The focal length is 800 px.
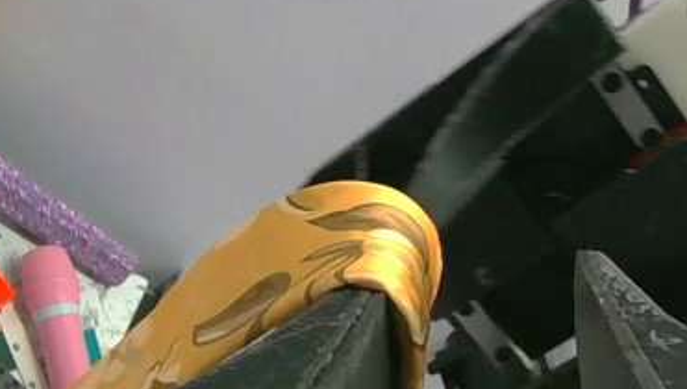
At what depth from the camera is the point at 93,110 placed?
830 mm

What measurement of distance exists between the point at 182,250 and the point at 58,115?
196 millimetres

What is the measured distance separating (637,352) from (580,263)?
0.040 m

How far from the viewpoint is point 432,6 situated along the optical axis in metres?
0.711

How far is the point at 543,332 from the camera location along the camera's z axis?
0.253 m

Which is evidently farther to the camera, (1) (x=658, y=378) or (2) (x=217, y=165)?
(2) (x=217, y=165)

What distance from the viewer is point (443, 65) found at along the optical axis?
0.748 metres

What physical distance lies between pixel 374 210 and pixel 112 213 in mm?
803

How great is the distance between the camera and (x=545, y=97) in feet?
0.666

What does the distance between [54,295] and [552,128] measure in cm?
64.2

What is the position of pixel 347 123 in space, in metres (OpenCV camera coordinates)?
(0.007, -0.071, 0.803)

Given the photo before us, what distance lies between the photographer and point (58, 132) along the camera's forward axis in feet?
2.791

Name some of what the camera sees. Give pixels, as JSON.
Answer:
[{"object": "tie", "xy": [267, 282]}]

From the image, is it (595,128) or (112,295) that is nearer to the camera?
(595,128)

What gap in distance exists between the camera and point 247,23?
2.458 ft

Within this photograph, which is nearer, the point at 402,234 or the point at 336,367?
the point at 336,367

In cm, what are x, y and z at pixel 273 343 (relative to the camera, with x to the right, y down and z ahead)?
(-0.8, 1.8, 9.9)

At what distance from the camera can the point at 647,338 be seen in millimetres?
92
